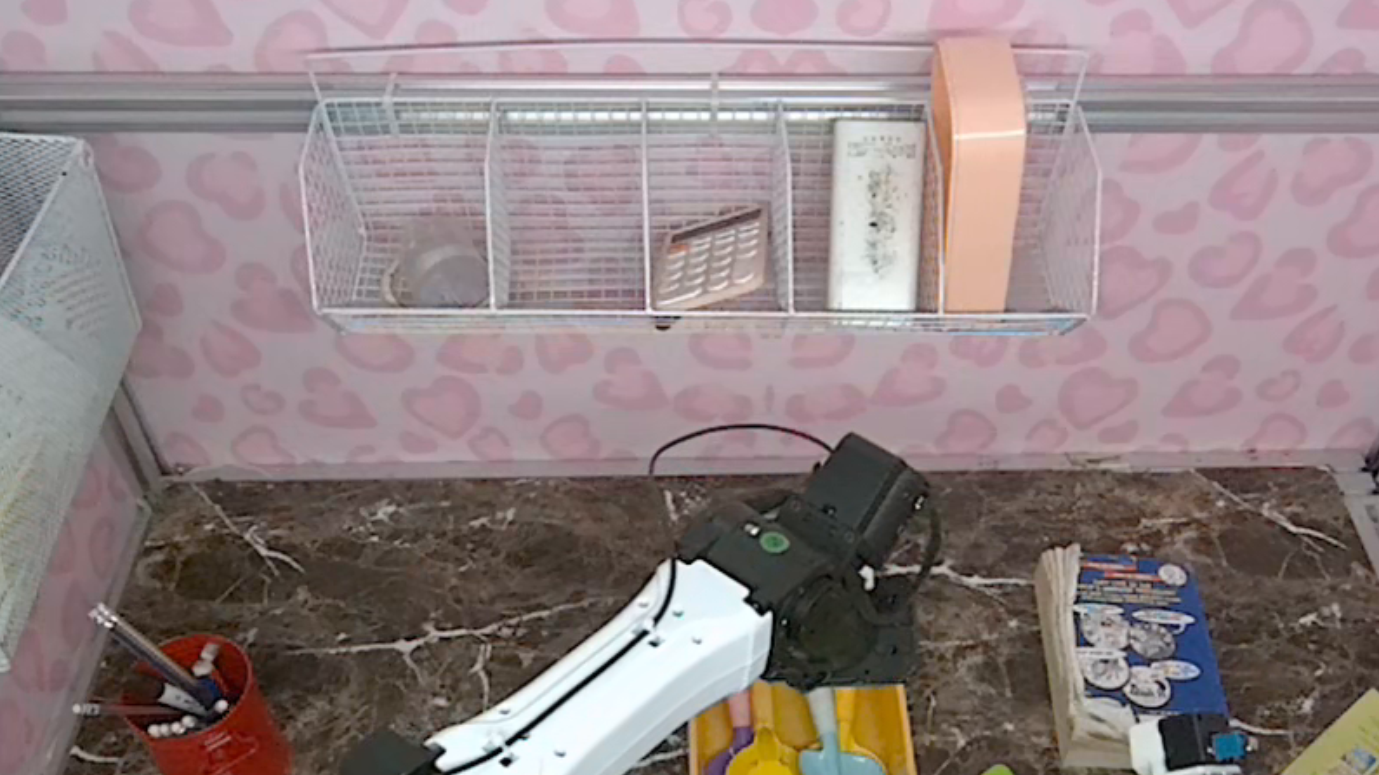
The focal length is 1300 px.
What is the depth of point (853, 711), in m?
1.033
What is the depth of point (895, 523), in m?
0.740
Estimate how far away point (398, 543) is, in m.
1.187
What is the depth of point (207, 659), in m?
0.970
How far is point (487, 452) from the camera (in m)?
1.273
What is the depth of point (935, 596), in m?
1.140
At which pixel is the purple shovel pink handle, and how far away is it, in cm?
(718, 772), 100.6 cm
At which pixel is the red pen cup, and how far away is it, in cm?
(193, 699), 97.0 cm
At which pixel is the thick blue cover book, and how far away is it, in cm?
(1129, 642), 107.2 cm
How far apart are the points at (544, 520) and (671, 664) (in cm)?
62.0
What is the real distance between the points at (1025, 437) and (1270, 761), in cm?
39.1
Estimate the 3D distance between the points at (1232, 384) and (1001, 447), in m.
0.217
